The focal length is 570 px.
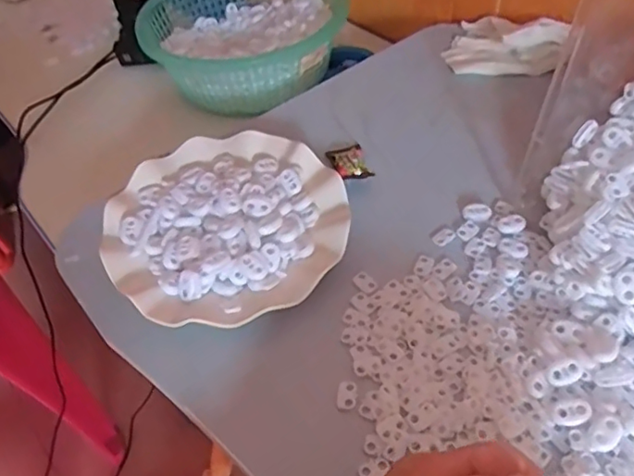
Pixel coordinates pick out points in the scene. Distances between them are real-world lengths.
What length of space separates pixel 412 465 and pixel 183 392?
17.8cm

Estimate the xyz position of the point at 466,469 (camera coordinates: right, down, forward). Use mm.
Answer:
(66, 102, 251)

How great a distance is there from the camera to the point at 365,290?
413 mm

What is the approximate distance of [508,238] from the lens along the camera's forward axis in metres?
0.43

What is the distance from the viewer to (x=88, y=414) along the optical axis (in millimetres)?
1081

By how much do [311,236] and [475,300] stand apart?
0.13 meters

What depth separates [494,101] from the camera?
1.781 feet

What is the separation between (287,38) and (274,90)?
0.245 ft

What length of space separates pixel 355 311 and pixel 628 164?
0.22 m

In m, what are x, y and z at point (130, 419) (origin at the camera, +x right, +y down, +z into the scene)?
(-0.375, 0.366, 1.145)

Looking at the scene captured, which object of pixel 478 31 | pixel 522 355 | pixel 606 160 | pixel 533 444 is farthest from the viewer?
pixel 478 31

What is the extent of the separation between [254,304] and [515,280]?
187mm

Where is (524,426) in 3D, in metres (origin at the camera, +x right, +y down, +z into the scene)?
(0.123, 0.112, 0.338)

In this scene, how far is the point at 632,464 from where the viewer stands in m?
0.32

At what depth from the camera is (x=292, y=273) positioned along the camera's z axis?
16.15 inches

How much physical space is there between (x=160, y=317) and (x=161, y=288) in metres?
0.03

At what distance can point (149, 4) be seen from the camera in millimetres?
704

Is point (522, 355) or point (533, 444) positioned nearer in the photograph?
point (533, 444)

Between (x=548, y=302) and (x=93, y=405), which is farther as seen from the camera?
(x=93, y=405)

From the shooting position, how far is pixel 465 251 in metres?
0.43

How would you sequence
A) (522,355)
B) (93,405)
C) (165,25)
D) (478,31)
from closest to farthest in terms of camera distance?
(522,355) < (478,31) < (165,25) < (93,405)

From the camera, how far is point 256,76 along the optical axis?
60.6cm

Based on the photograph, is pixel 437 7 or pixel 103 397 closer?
pixel 437 7
